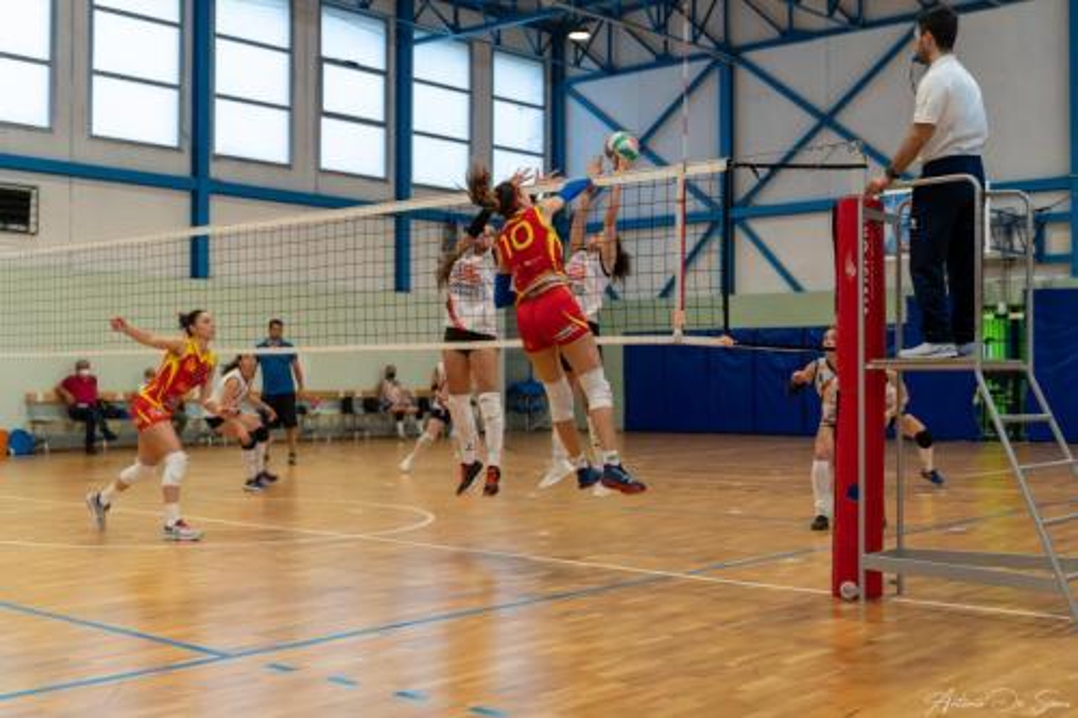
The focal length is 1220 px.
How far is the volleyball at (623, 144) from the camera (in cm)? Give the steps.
Endpoints: (606, 146), (639, 146)
Actual span ≈ 23.1 cm
Apparent span = 639 - 606 = 33 px
Depth = focal length · actual span / apparent span = 1220 · 23.1 / 33 = 854.0 cm
